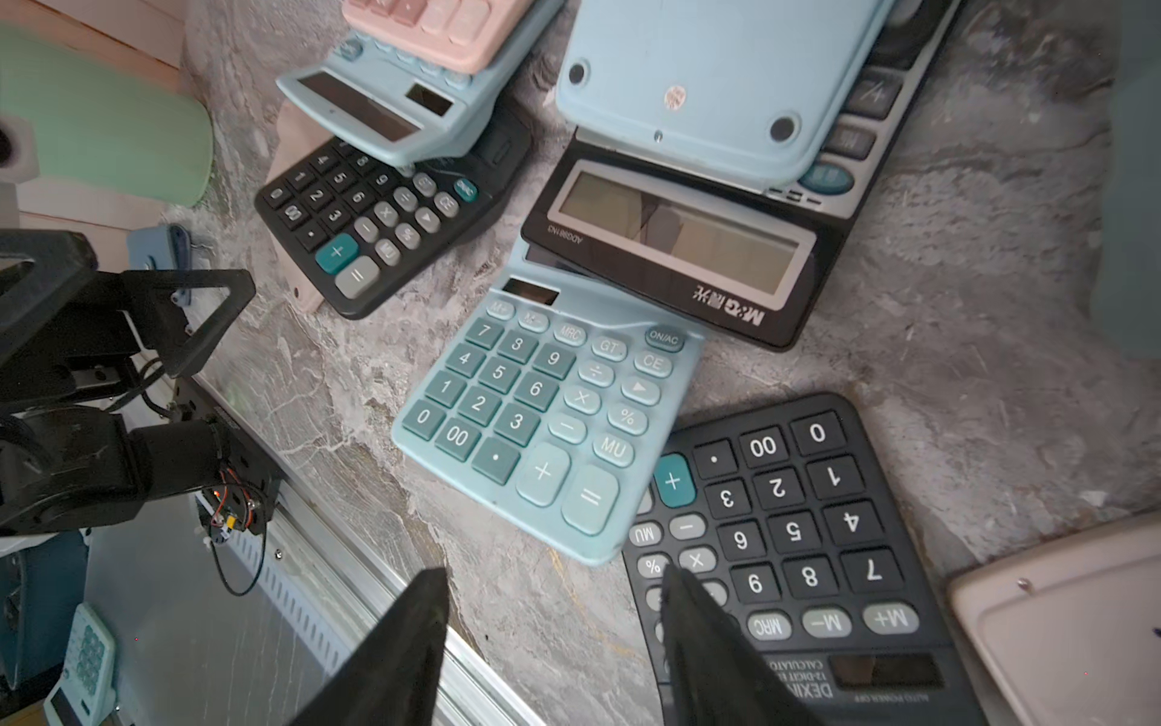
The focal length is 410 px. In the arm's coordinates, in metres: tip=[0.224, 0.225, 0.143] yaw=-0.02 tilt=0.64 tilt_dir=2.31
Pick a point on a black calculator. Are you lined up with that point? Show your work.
Black calculator: at (768, 510)
Going straight down, the gripper lands at: (638, 501)
Offset right in the picture: about 0.043 m
Offset up in the picture: about -0.014 m
Picture right, in the arm's axes = (cos(yaw), sin(yaw)) = (cos(-0.02), sin(-0.02)) = (1.000, -0.020)
Picture up, in the arm's axes = (-sin(yaw), cos(yaw)) = (0.020, 1.000)
Move = offset right * picture right + offset up * picture up = 0.043 * (1.000, -0.020) + (-0.014) * (0.020, 1.000) = (0.043, -0.015) m
Target = tip + move = (0.224, 0.225) + (0.043, -0.015) = (0.267, 0.210) m
Length of the move = sqrt(0.043^2 + (-0.015)^2) = 0.046 m
Lined up (within 0.02 m)? 0.046 >= 0.02, so no
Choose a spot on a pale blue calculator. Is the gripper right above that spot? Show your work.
Pale blue calculator: at (538, 417)
Going straight down, the gripper lands at: (638, 501)
Offset right in the picture: about -0.047 m
Offset up in the picture: about 0.025 m
Picture right, in the arm's axes = (cos(yaw), sin(yaw)) = (cos(-0.02), sin(-0.02)) = (1.000, -0.020)
Picture up, in the arm's axes = (-sin(yaw), cos(yaw)) = (0.020, 1.000)
Move = offset right * picture right + offset up * picture up = -0.047 * (1.000, -0.020) + 0.025 * (0.020, 1.000) = (-0.046, 0.026) m
Target = tip + move = (0.224, 0.225) + (-0.046, 0.026) = (0.178, 0.251) m
Length of the move = sqrt((-0.046)^2 + 0.026^2) = 0.053 m
Lined up (within 0.02 m)? 0.053 >= 0.02, so no
